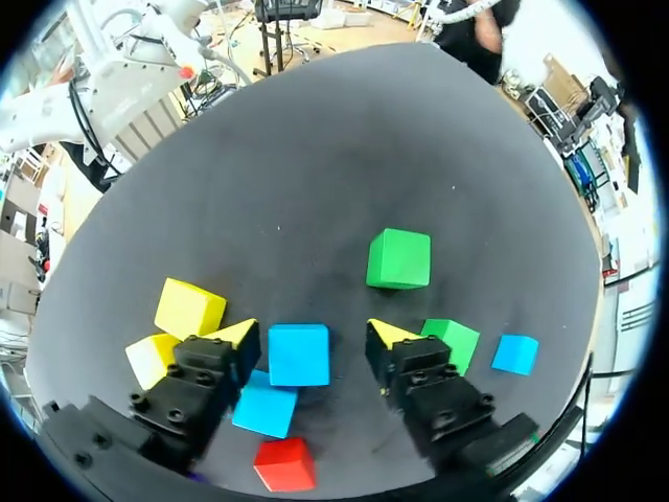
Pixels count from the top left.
1. What's the depth of the point at (390, 238) in this frame? A rough figure will do. Spell it out.
four inches
2. Is the gap between the camera and the point at (470, 260) smaller than 8 inches? Write 1 for yes and 0 for no.
1
3. what is distance between the point at (212, 142) and the point at (470, 260)
A rough figure will do. Spell it out.
nine inches
4. Please report the distance between the lens and the point at (212, 142). A rough figure will do. Spell it out.
six inches
5. Find the distance between the point at (447, 194) and the camera. A rough figure will do. Spell it out.
six inches
